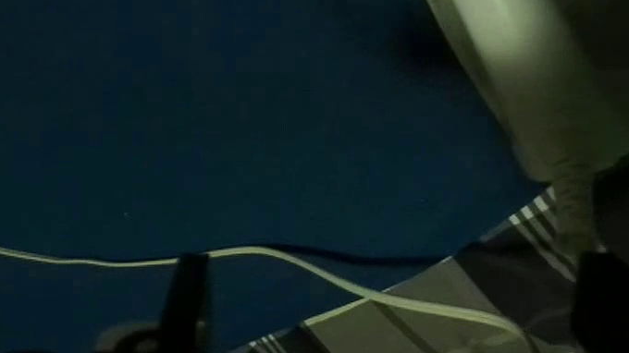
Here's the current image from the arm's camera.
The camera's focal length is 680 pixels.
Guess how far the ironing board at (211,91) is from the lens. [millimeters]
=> 464 mm from the camera.
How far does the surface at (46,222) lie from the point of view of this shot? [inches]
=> Depth: 23.5 in.
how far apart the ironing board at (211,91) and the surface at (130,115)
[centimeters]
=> 7.8 cm or so.
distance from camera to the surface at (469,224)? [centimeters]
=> 43.5 cm or so.
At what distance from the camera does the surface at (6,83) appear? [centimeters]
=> Maybe 53.9 cm.
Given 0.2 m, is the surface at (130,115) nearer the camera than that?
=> No.
